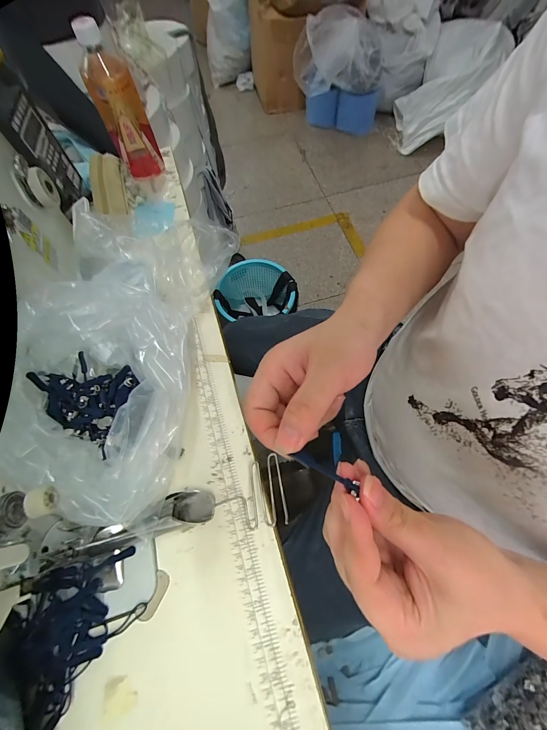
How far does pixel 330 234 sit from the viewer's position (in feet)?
4.375

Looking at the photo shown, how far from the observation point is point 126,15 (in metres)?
0.684

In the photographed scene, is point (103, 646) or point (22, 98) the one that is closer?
point (103, 646)

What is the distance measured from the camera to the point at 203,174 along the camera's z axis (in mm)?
979

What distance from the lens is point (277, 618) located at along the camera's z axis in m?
0.272

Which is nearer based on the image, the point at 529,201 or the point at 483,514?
the point at 529,201

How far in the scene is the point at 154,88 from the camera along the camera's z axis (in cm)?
60.9

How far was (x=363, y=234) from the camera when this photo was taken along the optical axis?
128.8 cm

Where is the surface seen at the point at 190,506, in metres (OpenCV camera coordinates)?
(-0.085, 0.145, 0.295)

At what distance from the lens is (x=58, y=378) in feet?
1.072

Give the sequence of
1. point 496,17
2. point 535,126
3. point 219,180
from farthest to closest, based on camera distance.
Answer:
point 496,17 → point 219,180 → point 535,126

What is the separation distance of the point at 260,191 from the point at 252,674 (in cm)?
163.0

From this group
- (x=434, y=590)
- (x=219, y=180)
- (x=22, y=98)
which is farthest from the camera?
(x=219, y=180)

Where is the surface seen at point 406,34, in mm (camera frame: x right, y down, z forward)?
(616, -1543, 1351)

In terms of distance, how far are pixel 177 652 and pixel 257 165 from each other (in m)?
1.708

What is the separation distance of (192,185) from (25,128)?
0.535m

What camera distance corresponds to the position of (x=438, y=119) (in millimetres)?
1366

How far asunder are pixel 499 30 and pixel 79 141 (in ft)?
6.427

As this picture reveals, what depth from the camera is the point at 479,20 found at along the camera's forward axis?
4.424 feet

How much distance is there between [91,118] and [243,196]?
1004mm

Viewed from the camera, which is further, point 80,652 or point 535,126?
point 80,652

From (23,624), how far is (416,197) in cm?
57.9

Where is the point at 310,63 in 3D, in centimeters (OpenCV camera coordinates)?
(16.2, -134.8, 128.6)
